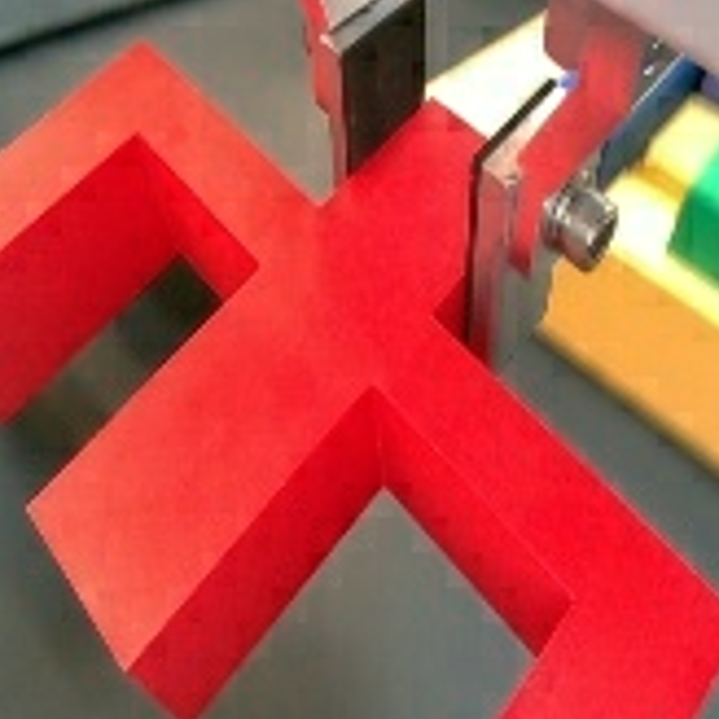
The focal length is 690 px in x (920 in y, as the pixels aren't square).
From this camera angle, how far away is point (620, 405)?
12.58 inches

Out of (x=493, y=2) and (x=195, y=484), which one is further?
(x=493, y=2)

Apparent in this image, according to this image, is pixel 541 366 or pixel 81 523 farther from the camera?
pixel 541 366

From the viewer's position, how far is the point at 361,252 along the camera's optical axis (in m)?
0.141

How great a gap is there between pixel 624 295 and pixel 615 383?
0.035 m

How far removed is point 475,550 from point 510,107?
10.56 inches

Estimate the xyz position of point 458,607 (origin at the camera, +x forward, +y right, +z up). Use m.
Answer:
(0.246, 0.036, -0.068)

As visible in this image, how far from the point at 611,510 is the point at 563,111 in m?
0.050

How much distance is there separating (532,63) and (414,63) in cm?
26.8

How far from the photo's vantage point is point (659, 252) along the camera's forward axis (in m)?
0.298

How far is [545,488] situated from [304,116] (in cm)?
35.1

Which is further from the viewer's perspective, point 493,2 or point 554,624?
point 493,2

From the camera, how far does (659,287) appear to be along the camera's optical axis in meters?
0.288

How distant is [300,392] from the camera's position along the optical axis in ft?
0.416

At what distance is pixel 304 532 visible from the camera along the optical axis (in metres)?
0.129

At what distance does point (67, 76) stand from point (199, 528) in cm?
36.9

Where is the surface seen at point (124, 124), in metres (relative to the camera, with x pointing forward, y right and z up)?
(0.165, -0.054, 0.041)

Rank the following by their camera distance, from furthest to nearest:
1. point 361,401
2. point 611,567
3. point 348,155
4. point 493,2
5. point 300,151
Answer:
point 493,2 > point 300,151 > point 348,155 > point 361,401 > point 611,567

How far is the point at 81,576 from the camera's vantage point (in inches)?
4.52

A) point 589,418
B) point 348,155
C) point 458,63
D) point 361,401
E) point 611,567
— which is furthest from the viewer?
point 458,63

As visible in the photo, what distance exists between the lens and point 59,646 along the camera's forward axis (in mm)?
221

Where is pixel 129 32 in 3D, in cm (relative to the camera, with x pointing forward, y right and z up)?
(46.3, -15.0, 16.0)

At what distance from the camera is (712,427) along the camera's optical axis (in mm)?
293
